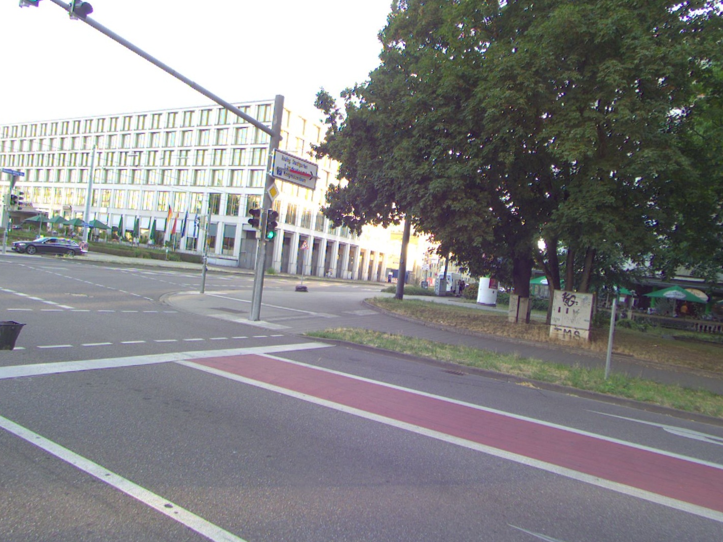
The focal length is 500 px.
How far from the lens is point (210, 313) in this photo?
49.8 feet

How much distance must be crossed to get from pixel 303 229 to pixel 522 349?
2505 inches

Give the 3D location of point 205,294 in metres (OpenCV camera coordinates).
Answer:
(-6.59, 0.96, 20.86)

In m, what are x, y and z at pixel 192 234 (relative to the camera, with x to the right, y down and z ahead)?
(-25.57, -5.36, 74.86)

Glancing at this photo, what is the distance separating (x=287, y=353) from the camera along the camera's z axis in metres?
9.83

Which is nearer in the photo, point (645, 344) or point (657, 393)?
point (657, 393)

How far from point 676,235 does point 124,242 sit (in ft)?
244

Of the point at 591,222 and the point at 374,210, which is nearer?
the point at 591,222

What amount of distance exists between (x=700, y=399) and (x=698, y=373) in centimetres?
404

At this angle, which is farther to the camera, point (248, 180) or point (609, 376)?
point (248, 180)

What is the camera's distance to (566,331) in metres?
16.0

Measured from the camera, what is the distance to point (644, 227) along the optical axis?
42.8ft

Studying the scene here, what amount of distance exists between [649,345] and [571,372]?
21.9 ft

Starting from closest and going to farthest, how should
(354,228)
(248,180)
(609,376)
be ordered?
1. (609,376)
2. (354,228)
3. (248,180)

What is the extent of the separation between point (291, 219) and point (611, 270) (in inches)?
1902

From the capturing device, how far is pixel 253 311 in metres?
16.8

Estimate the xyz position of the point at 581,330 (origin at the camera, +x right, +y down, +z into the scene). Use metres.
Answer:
(6.82, 1.78, 15.79)

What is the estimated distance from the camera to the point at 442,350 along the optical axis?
12646mm

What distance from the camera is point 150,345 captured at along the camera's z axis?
8574 millimetres

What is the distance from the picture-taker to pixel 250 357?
869 centimetres

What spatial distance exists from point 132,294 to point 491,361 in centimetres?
1306

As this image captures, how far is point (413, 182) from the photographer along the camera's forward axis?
14.8 m

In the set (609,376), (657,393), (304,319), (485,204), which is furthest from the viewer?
(304,319)
